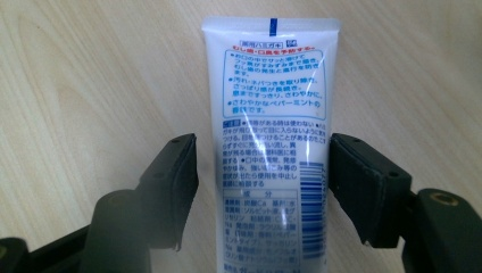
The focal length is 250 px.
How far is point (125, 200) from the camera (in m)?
0.065
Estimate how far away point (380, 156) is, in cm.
7.6
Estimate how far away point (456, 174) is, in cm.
11.5
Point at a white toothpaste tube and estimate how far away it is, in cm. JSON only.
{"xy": [271, 73], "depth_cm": 10.0}
